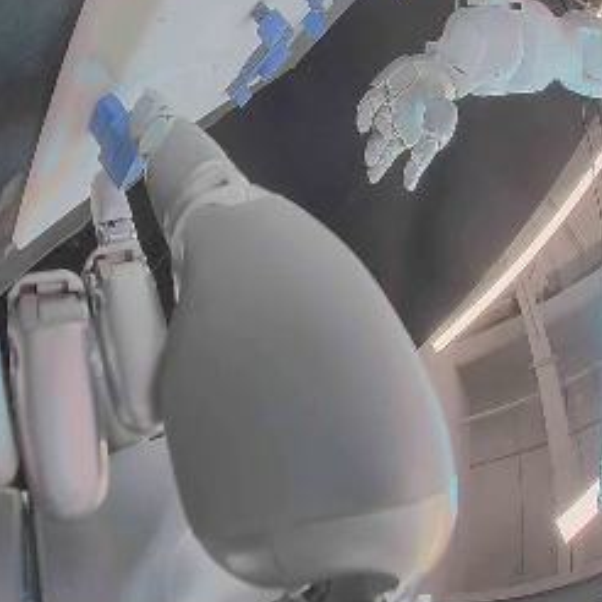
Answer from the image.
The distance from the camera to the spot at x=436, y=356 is 109in.
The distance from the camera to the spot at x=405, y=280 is 53in.
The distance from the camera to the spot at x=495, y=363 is 111in.
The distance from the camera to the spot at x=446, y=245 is 51in.
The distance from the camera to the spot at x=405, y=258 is 51in.
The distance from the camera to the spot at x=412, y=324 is 56in.
